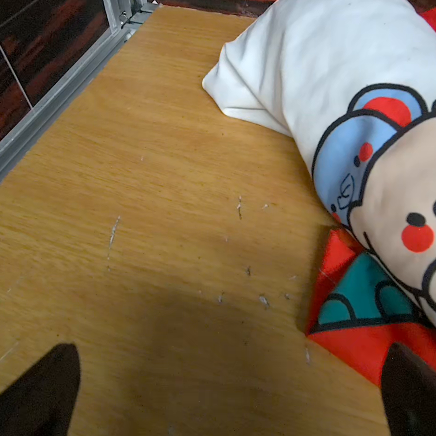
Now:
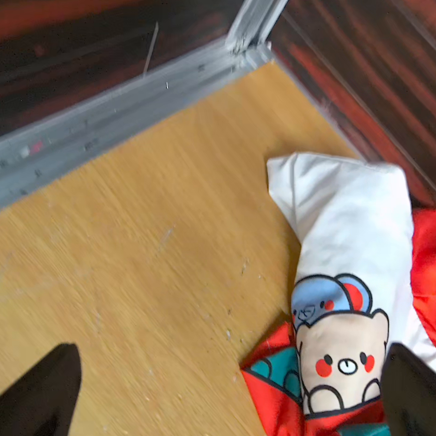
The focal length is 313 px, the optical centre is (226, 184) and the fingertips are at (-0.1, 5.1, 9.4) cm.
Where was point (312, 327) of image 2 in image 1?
[363, 200]
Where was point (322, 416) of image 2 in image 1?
out of view
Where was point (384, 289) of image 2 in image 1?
[427, 74]
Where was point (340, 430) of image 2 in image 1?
out of view
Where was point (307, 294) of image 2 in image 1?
[332, 169]
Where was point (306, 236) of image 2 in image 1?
[283, 106]
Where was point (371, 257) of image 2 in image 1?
[378, 49]
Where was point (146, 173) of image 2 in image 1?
[54, 184]
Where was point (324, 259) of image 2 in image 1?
[320, 105]
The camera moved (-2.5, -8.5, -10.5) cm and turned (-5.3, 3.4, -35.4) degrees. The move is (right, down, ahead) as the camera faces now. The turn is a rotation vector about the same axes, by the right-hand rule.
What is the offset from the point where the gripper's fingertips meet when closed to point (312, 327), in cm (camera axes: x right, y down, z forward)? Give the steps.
In image 1: (363, 200)
Lens distortion: small, but non-square pixels can throw off triangulation
Depth: about 26.9 cm
Right of the camera: about 7.3 cm
Down from the camera: about 11.4 cm
From the fingertips = (right, down, depth) - fingertips = (7.3, 11.4, 26.9) - (-0.1, 5.1, 9.4) = (7.4, 6.3, 17.5) cm
Between the fingers? no
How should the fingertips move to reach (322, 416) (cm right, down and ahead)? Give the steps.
In image 1: out of view, so can't triangulate
Depth: about 23.5 cm
Right of the camera: about 7.1 cm
Down from the camera: about 16.3 cm
From the fingertips = (right, down, depth) - fingertips = (7.1, 16.3, 23.5) - (-0.1, 5.1, 9.4) = (7.2, 11.2, 14.1) cm
Between the fingers? no
